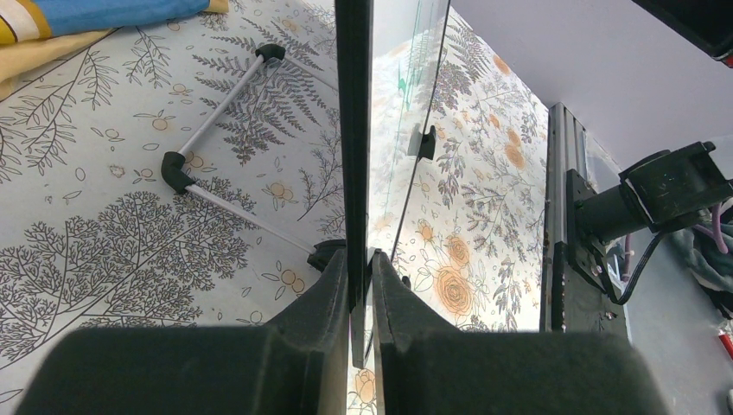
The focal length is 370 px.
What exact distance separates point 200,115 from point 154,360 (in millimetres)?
239

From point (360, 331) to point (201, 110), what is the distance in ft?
0.622

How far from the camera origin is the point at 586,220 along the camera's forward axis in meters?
0.482

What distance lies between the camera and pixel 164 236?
0.640 ft

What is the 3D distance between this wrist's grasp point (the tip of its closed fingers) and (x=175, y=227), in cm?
11.5

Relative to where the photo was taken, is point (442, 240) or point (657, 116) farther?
point (657, 116)

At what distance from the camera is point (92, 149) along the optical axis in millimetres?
193

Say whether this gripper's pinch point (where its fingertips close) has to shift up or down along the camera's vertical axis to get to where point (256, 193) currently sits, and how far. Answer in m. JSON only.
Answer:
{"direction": "up", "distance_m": 0.030}

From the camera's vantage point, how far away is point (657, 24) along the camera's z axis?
58.5 centimetres

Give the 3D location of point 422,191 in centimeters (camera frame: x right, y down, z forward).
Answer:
(4.9, -1.8, 34.0)

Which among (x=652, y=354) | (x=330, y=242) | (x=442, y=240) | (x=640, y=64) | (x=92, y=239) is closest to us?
(x=92, y=239)

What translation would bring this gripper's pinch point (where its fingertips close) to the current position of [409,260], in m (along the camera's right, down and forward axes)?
(0.034, 0.020, 0.142)

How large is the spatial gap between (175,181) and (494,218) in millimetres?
305

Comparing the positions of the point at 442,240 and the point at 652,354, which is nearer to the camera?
the point at 442,240

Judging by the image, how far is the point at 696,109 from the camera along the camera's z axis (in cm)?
64.6

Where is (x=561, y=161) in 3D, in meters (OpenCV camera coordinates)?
(0.296, -0.077, 0.566)

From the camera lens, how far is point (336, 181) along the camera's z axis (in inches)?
11.20

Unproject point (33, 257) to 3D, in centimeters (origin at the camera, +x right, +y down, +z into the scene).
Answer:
(-14.6, 2.0, 16.0)

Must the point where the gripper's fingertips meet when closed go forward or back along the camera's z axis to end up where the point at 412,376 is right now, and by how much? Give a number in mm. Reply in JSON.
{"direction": "back", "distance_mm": 112}

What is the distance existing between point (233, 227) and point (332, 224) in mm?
70

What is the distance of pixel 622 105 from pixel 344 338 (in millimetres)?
806

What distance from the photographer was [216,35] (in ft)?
0.916

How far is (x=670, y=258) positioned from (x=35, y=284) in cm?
87.2

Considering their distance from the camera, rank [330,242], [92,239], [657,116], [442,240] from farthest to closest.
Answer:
[657,116] → [442,240] → [330,242] → [92,239]

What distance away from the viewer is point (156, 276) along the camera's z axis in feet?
0.604

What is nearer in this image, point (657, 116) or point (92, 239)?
point (92, 239)

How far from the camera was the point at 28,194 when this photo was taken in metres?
0.168
